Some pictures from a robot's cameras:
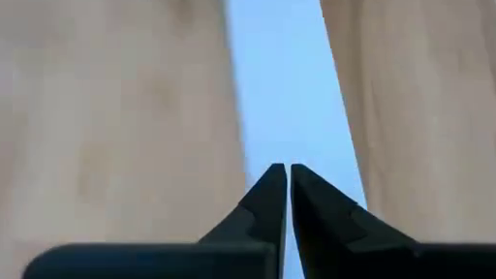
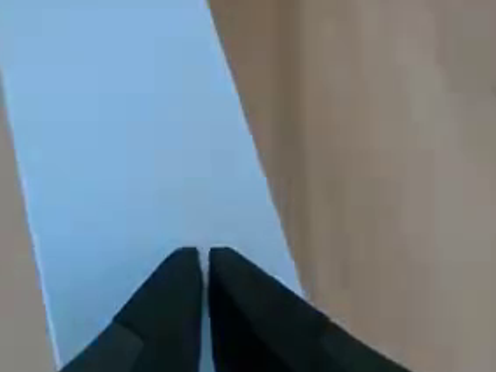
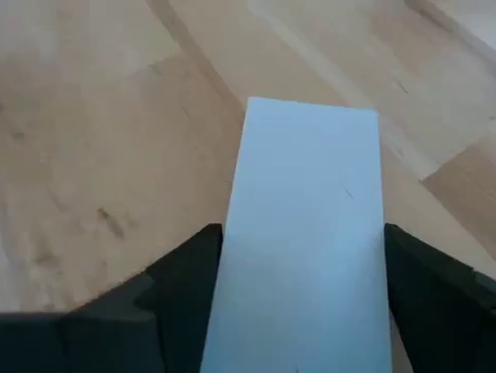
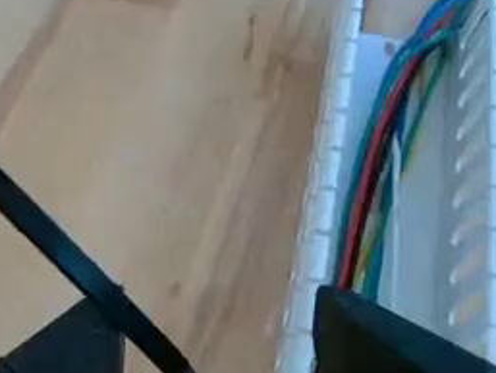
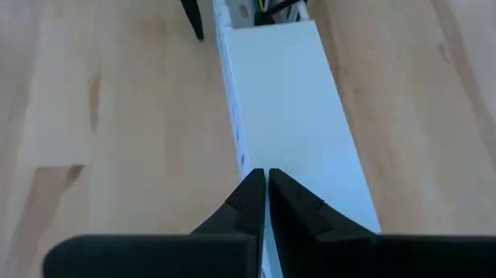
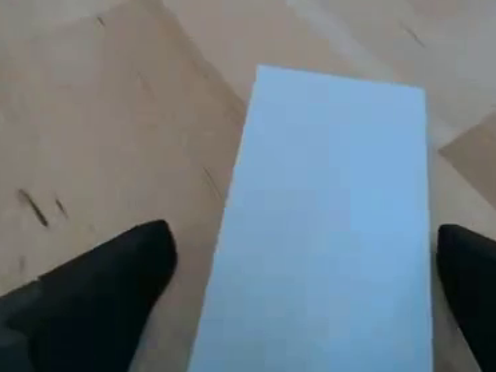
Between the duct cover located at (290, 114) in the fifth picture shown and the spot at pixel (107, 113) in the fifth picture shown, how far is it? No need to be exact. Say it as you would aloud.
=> twelve centimetres
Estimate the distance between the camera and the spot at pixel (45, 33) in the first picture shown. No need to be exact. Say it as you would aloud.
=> twenty-one centimetres
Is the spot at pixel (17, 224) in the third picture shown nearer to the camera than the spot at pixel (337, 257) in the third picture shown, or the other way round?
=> the spot at pixel (337, 257) in the third picture shown
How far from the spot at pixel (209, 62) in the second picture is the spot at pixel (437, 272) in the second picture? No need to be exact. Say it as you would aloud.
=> ten centimetres
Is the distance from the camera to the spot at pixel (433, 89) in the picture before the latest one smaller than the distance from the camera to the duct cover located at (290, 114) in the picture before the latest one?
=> no
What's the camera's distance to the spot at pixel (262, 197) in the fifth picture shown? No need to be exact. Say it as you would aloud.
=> eight centimetres
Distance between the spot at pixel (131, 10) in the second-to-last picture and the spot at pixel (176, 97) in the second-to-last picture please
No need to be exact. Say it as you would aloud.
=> eight centimetres
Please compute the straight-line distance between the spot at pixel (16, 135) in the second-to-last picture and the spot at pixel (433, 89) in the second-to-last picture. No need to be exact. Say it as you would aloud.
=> twenty-eight centimetres
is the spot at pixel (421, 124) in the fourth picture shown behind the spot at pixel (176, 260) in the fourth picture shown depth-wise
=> yes
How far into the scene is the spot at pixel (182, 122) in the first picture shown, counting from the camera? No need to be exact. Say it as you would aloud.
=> nineteen centimetres
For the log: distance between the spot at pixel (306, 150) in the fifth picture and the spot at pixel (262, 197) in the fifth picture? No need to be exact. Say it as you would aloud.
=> four centimetres
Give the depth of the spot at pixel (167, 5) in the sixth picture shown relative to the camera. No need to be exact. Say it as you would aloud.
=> fifteen centimetres
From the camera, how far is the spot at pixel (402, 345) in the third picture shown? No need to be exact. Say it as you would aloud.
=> nine centimetres
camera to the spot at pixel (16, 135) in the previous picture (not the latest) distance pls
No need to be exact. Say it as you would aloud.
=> fifteen centimetres
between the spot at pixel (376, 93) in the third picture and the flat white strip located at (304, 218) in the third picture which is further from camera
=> the spot at pixel (376, 93) in the third picture
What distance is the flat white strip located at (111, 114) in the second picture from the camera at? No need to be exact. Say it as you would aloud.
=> eleven centimetres
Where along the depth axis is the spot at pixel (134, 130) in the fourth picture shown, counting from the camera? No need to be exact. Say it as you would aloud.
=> twenty-four centimetres
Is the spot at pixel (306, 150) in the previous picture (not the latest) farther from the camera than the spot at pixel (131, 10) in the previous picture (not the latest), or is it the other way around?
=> the spot at pixel (131, 10) in the previous picture (not the latest)
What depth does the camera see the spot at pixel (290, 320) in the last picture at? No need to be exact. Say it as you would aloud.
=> nine centimetres
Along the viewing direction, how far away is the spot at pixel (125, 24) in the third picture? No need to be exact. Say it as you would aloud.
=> seventeen centimetres
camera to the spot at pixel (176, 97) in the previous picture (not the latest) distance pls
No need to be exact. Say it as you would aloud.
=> seventeen centimetres
